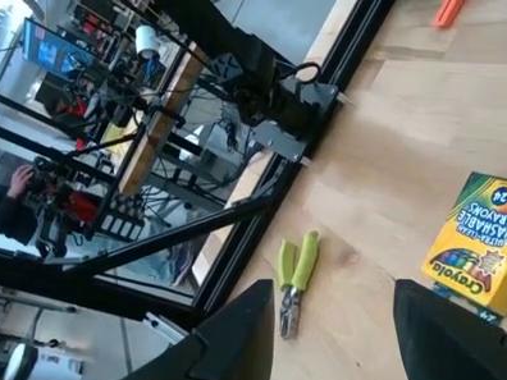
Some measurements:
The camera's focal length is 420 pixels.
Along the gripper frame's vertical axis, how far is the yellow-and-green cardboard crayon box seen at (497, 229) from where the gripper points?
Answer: down: 5.9 centimetres
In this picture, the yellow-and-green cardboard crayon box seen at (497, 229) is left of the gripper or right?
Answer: right
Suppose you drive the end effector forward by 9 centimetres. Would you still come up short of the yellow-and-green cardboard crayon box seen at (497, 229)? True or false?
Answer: true
